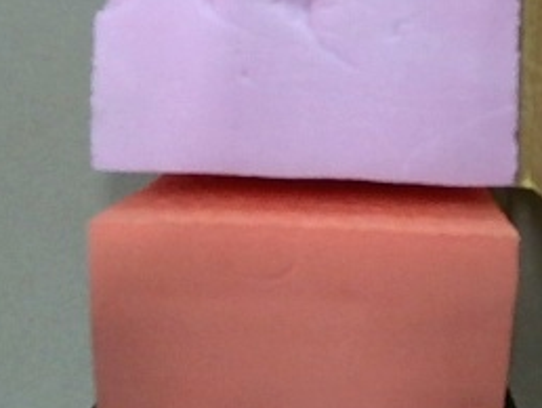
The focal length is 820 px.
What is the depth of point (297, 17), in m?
0.118
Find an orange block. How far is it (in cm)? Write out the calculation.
Pixel: (301, 337)
Opposite edges: (97, 388), (505, 388)
Apparent size = 505 - 97 = 408 px
True size ≈ 5.7 cm
Depth = focal length · true size / apparent size = 820 · 5.7 / 408 = 11.5 cm
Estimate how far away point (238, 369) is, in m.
0.111
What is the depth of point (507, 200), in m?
0.175
